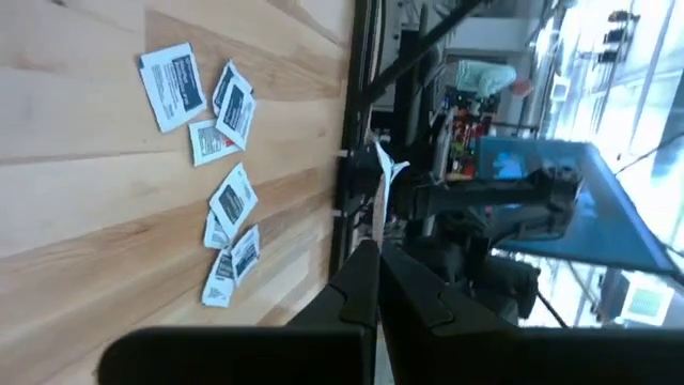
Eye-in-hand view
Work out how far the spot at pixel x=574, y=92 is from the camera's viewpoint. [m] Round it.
3.53 meters
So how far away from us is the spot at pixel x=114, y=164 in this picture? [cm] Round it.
21 centimeters
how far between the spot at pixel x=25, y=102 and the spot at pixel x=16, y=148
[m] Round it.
0.02 meters
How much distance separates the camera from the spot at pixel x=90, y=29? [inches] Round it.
7 inches
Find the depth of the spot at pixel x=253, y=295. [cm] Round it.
41 centimeters
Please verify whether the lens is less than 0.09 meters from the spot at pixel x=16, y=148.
no
